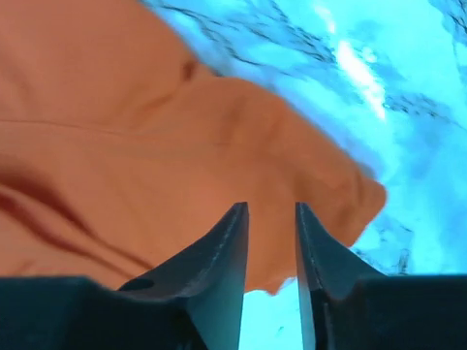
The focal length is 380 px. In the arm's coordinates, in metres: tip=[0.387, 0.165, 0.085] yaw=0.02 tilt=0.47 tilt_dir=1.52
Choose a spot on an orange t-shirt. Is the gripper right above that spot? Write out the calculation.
Orange t-shirt: pixel (114, 148)
Going straight down, the gripper lands at: (270, 158)
Error right in the picture ~ -0.080 m
Error up in the picture ~ 0.008 m
Picture right, in the arm's axes = (cos(yaw), sin(yaw)) = (cos(0.02), sin(0.02)) = (1.000, 0.020)
Picture up, in the arm's axes = (-sin(yaw), cos(yaw)) = (-0.020, 1.000)
Move = error right * picture right + error up * picture up = -0.080 * (1.000, 0.020) + 0.008 * (-0.020, 1.000) = (-0.080, 0.006) m
Goal = tip + move = (0.387, 0.165) + (-0.080, 0.006) = (0.307, 0.171) m
Length of the move = sqrt((-0.080)**2 + 0.006**2) = 0.080 m
Lined up (within 0.02 m)? 0.080 >= 0.02, so no
